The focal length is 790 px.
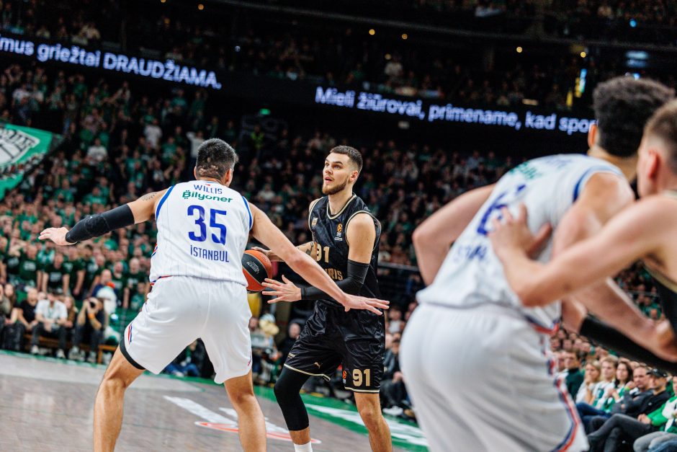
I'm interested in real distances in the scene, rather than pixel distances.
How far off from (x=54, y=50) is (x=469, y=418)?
2184 cm

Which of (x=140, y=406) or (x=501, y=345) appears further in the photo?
(x=140, y=406)

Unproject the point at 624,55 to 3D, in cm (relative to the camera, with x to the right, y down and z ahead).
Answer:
(975, -583, 2681)

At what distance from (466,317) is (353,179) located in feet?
12.5

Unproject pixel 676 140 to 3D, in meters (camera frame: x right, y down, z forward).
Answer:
(1.03, -0.26, 2.38)

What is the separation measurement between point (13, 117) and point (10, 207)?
4562 millimetres

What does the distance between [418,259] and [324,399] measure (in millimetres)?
10795

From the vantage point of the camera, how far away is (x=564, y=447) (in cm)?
257

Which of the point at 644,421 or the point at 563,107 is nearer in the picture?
the point at 644,421

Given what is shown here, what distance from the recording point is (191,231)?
15.6 feet

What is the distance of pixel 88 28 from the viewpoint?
23109 mm

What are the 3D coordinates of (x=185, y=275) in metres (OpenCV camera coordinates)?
(-0.92, 0.29, 4.71)

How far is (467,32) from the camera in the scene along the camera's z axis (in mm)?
26609

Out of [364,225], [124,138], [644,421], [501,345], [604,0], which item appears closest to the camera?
[501,345]

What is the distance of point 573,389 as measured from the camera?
1095 cm

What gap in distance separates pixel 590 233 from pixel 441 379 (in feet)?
2.20

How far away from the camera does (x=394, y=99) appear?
24.4m

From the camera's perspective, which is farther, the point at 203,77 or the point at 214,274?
the point at 203,77

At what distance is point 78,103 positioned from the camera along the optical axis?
22.1m

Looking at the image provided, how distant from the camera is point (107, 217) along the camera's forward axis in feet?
16.0

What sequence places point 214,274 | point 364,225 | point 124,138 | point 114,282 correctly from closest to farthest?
point 214,274, point 364,225, point 114,282, point 124,138

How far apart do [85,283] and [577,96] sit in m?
18.1

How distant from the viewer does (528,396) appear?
253 centimetres
